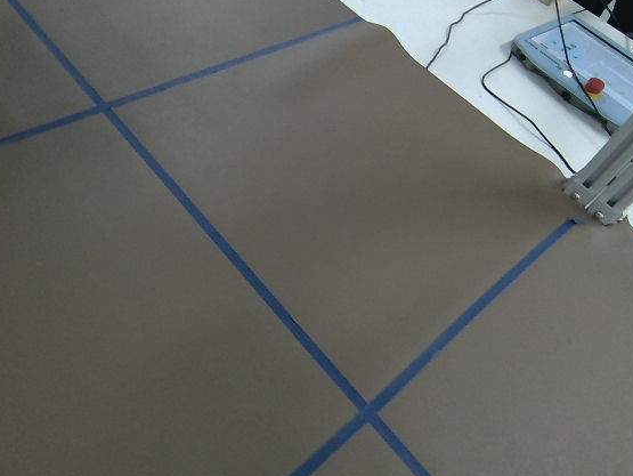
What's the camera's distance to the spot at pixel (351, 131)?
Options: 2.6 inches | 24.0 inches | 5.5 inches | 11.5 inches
24.0 inches
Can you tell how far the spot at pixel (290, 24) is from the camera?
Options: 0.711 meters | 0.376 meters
0.711 meters
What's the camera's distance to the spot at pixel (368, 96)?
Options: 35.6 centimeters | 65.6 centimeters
65.6 centimeters
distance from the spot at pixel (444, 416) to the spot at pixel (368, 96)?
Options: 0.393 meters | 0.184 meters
0.393 meters
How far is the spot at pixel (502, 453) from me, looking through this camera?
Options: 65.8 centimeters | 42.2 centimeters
42.2 centimeters
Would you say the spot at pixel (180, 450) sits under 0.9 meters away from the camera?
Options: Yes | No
Yes
